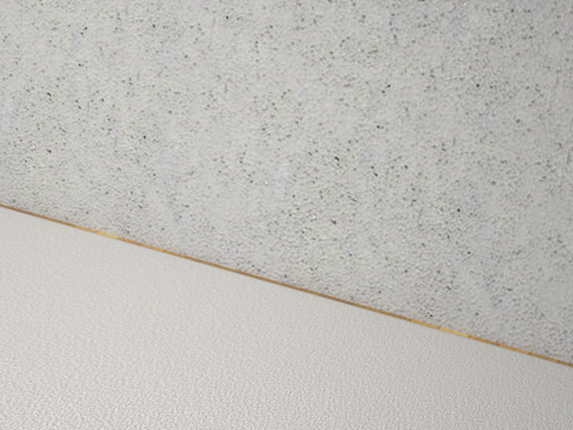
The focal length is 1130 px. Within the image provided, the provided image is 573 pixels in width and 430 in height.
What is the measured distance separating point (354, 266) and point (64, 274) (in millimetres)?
738

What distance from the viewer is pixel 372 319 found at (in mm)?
2850

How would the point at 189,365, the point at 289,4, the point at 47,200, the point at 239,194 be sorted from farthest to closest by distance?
the point at 47,200 → the point at 239,194 → the point at 289,4 → the point at 189,365

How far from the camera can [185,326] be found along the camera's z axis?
2.66 meters

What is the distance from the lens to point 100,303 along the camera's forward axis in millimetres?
2719

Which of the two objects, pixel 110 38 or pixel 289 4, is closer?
pixel 289 4

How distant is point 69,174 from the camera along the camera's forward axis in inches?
126

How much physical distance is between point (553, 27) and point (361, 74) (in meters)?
0.47

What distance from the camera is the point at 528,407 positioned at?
2.50 metres

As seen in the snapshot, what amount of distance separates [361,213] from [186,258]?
52 cm

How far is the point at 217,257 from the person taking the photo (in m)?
3.07

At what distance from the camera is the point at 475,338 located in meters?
2.83

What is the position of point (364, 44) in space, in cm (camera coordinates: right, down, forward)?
(19, -42, 276)

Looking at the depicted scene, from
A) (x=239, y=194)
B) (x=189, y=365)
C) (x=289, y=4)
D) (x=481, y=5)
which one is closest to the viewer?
(x=189, y=365)

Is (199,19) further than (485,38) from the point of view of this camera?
Yes

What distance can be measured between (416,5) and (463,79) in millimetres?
208

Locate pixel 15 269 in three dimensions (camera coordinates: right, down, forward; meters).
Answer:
(-0.69, 0.14, 2.84)

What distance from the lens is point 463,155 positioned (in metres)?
2.73

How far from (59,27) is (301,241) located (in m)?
0.91

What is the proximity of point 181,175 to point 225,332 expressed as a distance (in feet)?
1.85

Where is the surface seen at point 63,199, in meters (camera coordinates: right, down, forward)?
(-0.64, -0.04, 3.22)

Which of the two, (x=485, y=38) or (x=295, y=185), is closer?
(x=485, y=38)

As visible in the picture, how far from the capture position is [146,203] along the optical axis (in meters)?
3.11
